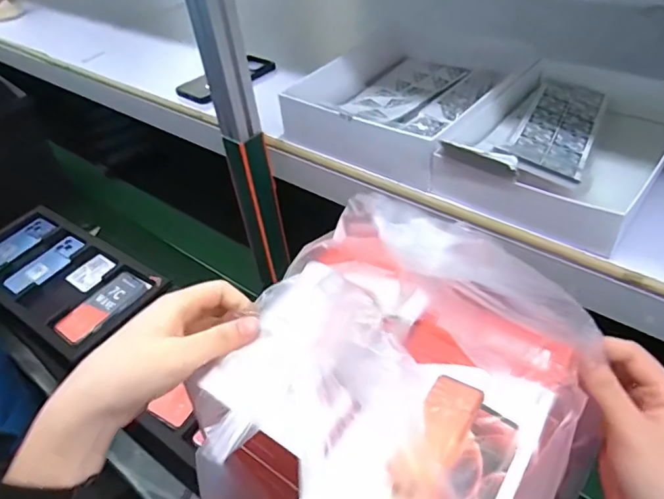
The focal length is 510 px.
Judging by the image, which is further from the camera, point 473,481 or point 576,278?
point 576,278

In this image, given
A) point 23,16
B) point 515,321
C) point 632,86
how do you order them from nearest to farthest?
1. point 515,321
2. point 632,86
3. point 23,16

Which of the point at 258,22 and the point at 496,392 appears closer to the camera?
the point at 496,392

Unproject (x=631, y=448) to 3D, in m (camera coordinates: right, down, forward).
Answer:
(0.179, 0.119, 0.303)

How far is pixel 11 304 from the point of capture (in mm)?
985

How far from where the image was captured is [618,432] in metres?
0.308

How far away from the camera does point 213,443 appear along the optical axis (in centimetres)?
28.5

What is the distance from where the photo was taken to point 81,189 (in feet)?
4.883

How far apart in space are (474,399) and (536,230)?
284mm

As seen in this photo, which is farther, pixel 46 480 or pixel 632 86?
pixel 632 86

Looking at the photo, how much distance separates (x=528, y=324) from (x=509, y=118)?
1.514ft

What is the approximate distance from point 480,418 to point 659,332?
1.009ft

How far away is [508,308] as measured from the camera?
0.939ft

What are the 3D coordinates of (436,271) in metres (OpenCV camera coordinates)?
(0.050, 0.011, 0.243)

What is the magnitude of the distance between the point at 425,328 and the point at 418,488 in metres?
0.104

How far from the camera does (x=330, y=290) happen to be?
27.7cm

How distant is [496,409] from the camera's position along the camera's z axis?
0.286 metres

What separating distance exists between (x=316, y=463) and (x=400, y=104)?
0.578 meters

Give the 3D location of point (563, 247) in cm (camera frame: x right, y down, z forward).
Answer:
(23.4, -0.2, 51.1)

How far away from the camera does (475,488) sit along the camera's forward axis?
25.5cm

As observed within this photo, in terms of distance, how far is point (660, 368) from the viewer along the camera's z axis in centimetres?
31.9

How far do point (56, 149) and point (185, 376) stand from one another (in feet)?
4.483

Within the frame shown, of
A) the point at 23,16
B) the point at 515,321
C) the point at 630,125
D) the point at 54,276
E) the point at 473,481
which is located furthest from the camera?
the point at 23,16
